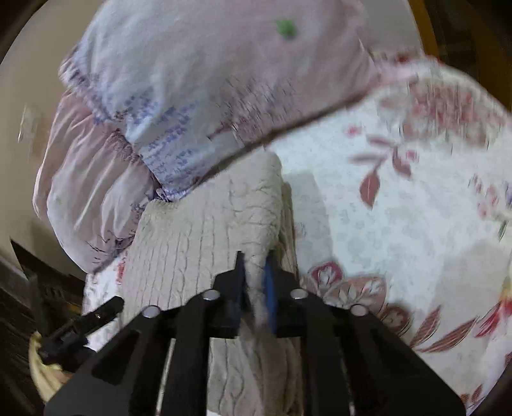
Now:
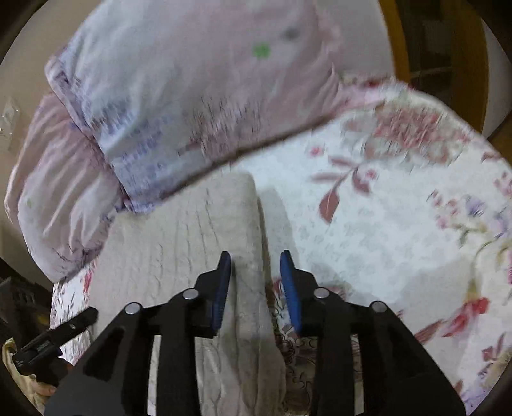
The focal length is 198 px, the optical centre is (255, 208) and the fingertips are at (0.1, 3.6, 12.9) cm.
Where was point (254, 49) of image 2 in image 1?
[277, 26]
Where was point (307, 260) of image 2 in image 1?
[348, 248]
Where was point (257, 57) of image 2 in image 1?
[282, 34]
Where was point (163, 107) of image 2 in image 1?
[188, 93]
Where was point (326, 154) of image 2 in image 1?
[364, 133]
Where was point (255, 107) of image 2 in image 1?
[286, 86]
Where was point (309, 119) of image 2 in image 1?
[343, 96]
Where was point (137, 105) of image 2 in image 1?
[161, 93]
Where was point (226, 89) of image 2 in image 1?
[253, 70]
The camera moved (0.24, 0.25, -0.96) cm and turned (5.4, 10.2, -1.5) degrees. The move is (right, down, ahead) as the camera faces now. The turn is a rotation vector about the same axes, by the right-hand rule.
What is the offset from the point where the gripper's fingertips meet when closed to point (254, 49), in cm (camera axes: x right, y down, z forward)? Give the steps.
In image 1: (277, 26)
Lens distortion: too large to triangulate
Depth by eye ≈ 17.5 cm
Right of the camera ≈ -0.2 cm
Down from the camera ≈ -18.5 cm
Offset = (right, down, depth) - fingertips = (-0.2, -18.5, 17.5) - (0.1, 3.6, 12.9) = (-0.3, -22.1, 4.6) cm
Would the fingertips close on that exact spot? no
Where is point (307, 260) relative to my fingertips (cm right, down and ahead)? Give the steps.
In image 1: (348, 248)
Lens distortion: small
Without the rotation = (348, 248) rotated by (-5.4, -10.2, 1.5) degrees = (308, 267)
Disparity in y = 267 - 260 = 7 px, too small to triangulate
Depth by eye ≈ 15.4 cm
Right of the camera ≈ 4.2 cm
Down from the camera ≈ 4.3 cm
Offset = (right, down, depth) - fingertips = (4.2, 4.3, 15.4) - (0.1, 3.6, 12.9) = (4.1, 0.7, 2.5) cm
Would the fingertips close on that exact spot? no
